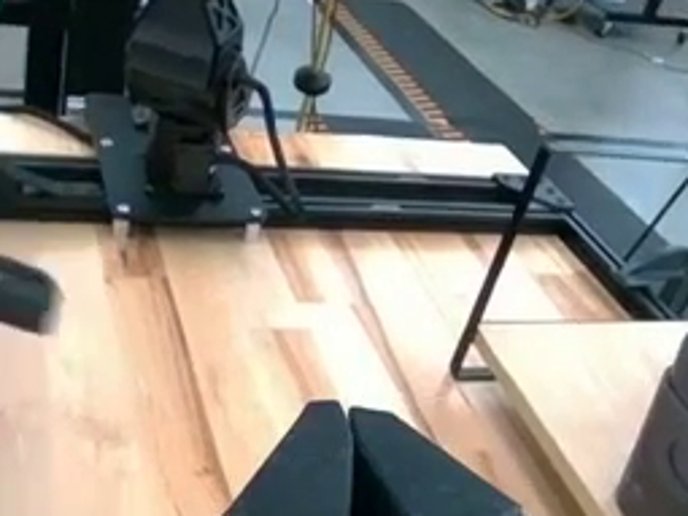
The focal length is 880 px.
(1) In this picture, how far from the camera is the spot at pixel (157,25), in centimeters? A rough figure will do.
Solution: 60 cm from the camera.
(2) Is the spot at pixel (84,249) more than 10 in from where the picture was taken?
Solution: yes
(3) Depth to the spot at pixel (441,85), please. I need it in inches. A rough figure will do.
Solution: Its depth is about 138 in.
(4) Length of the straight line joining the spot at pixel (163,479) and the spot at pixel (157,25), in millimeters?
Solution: Approximately 314 mm.
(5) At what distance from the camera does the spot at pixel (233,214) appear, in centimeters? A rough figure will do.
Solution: I'd say 69 cm.
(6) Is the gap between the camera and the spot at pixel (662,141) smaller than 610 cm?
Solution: yes
